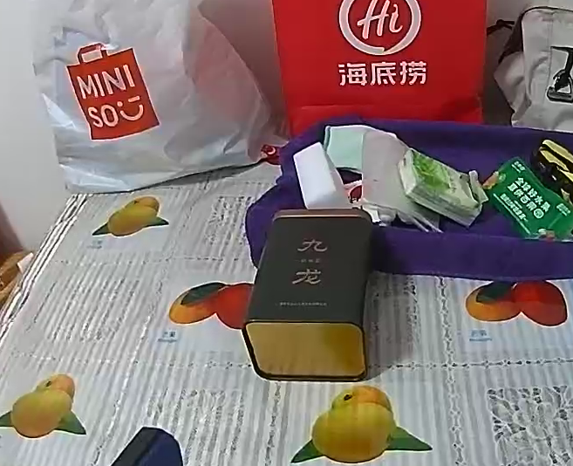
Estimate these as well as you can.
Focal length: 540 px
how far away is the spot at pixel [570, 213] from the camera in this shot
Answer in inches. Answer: Approximately 16 inches.
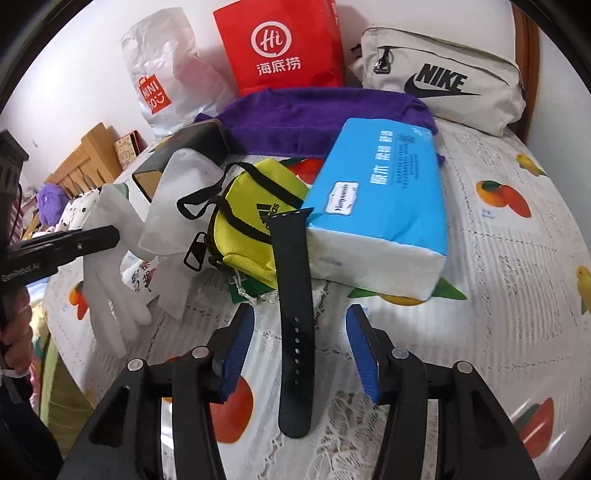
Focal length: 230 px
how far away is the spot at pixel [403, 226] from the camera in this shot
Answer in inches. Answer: Approximately 4 inches.
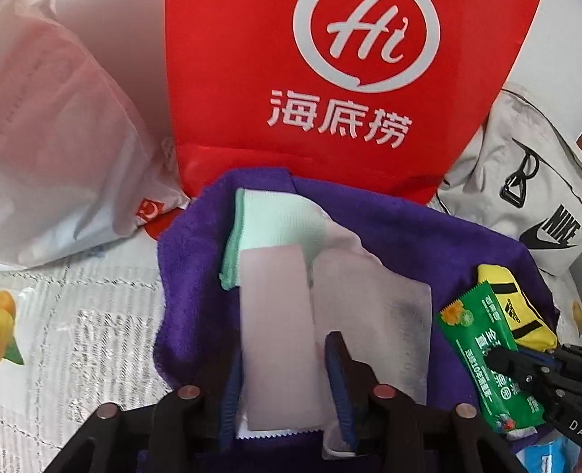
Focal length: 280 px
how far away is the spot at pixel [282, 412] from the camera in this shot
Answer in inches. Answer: Approximately 4 inches.
